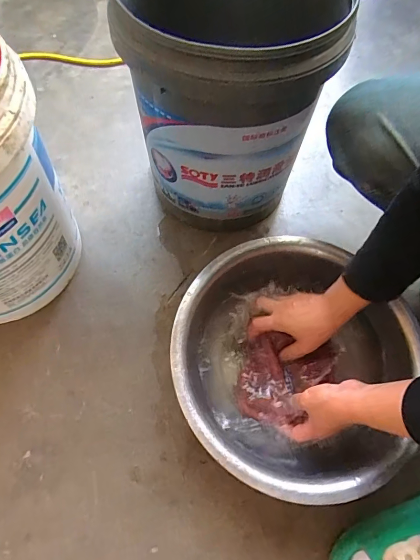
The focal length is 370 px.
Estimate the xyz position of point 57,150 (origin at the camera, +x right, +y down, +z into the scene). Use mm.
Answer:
(-333, -284, 786)

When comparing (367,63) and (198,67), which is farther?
(367,63)

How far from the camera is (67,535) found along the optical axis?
50.5 centimetres

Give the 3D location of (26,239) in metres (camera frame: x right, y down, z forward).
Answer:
(-0.244, -0.055, 0.491)

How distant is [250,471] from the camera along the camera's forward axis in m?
0.448

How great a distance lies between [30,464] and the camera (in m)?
0.538

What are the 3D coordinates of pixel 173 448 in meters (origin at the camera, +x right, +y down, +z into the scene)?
(-0.052, 0.240, 0.556)

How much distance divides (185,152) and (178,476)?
0.459m

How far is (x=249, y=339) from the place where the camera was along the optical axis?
582 mm

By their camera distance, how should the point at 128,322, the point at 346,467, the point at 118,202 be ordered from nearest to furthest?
the point at 346,467 → the point at 128,322 → the point at 118,202

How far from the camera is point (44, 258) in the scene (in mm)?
549

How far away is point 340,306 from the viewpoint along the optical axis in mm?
489

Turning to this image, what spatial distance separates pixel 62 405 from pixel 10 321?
170 mm

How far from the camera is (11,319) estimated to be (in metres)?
0.623

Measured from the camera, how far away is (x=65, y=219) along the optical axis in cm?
58.3

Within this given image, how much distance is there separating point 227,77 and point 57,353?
0.477m

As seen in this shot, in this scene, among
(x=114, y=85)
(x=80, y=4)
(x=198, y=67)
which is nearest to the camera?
(x=198, y=67)

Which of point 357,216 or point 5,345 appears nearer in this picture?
point 5,345

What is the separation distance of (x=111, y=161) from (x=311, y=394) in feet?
2.027

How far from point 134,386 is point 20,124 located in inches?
15.61

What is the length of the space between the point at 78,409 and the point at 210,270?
0.284 meters

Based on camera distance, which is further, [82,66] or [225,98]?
[82,66]

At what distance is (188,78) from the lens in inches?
15.45
